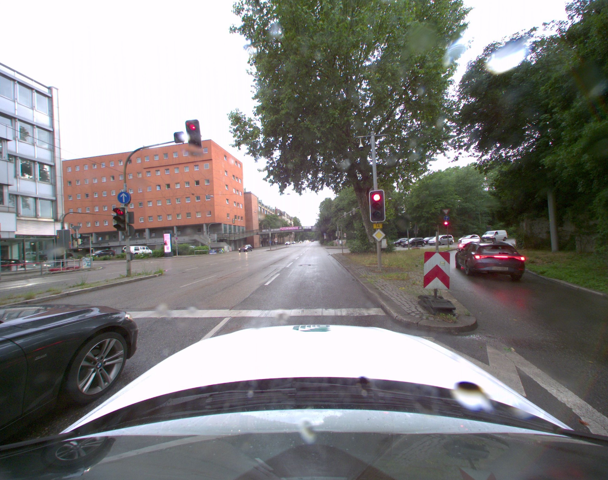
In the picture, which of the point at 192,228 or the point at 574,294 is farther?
the point at 192,228

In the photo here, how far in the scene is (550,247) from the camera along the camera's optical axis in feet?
57.0

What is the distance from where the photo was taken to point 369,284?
7104mm

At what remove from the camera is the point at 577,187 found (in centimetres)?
826

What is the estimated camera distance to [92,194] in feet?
205

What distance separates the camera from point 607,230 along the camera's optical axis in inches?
366

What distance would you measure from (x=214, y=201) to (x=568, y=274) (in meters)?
59.1

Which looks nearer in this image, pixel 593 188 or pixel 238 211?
pixel 593 188

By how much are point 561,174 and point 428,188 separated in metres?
53.9

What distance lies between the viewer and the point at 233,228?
2581 inches

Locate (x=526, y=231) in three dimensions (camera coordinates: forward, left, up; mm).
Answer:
(18602, -17870, 539)

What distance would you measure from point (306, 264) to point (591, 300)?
11.4 metres

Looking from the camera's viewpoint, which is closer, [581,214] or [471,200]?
[581,214]

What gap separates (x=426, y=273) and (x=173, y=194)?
217 ft

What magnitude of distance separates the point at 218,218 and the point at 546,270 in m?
58.8

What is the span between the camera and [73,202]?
63.2 metres

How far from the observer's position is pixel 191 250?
44.9 meters

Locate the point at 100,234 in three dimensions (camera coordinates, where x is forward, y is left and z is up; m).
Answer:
(65.59, 59.85, 1.16)

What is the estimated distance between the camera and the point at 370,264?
1254cm

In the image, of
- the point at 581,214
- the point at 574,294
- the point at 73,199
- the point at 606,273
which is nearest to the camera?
the point at 574,294

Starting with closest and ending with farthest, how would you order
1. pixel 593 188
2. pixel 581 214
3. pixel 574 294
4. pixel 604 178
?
pixel 574 294, pixel 604 178, pixel 593 188, pixel 581 214

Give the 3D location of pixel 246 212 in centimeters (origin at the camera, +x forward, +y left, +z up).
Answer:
(7862, 2141, 905)

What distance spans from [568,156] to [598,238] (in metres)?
7.30
